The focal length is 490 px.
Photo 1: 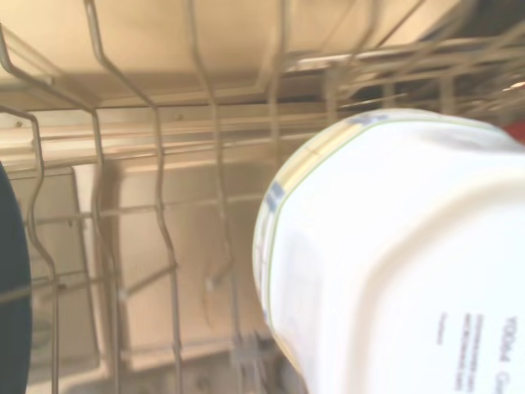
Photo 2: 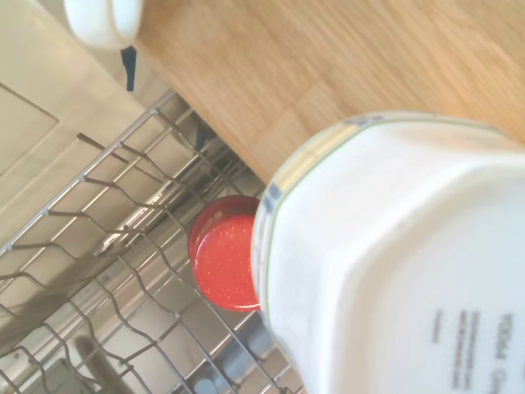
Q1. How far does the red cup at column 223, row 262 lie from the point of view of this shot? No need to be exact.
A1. The red cup at column 223, row 262 sits about 15 in away.

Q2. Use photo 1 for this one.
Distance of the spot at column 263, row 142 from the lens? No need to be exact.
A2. Close to 11 in.

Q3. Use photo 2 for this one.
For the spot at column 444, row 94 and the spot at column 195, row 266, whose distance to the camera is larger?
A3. The spot at column 195, row 266.

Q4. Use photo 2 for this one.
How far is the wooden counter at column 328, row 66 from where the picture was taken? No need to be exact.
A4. 8 in from the camera.

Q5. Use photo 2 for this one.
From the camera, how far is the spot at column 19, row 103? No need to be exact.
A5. Somewhere near 14 in.

